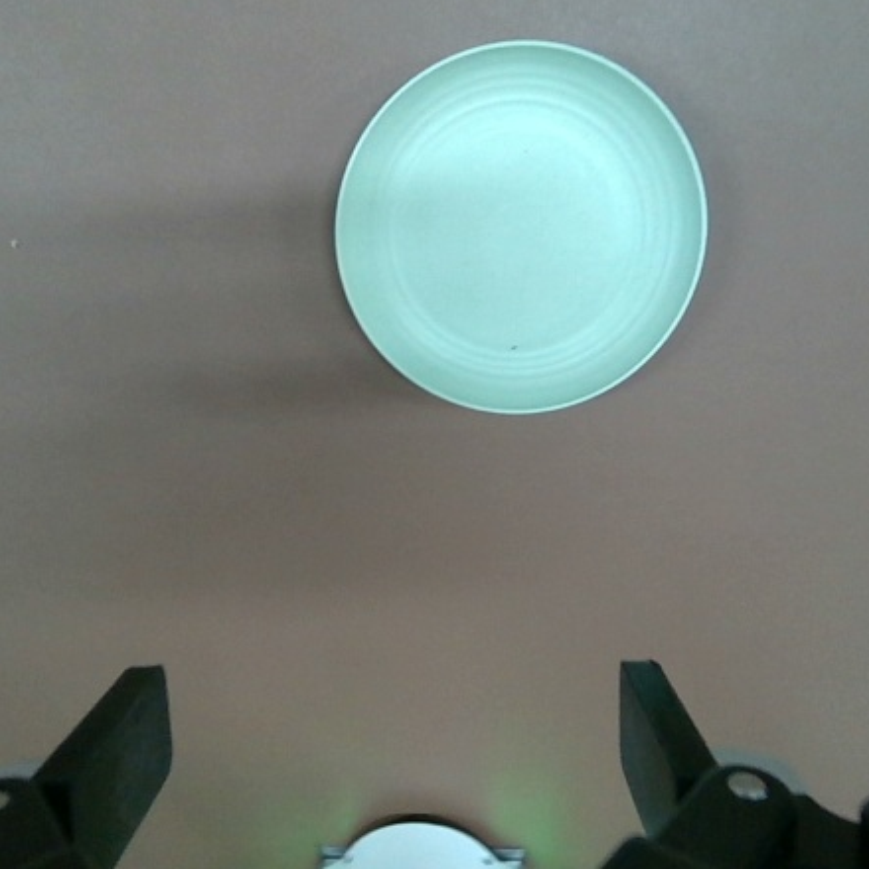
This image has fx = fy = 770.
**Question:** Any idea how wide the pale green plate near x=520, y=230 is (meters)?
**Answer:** 0.227 m.

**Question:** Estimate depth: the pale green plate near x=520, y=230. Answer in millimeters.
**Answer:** 481 mm.

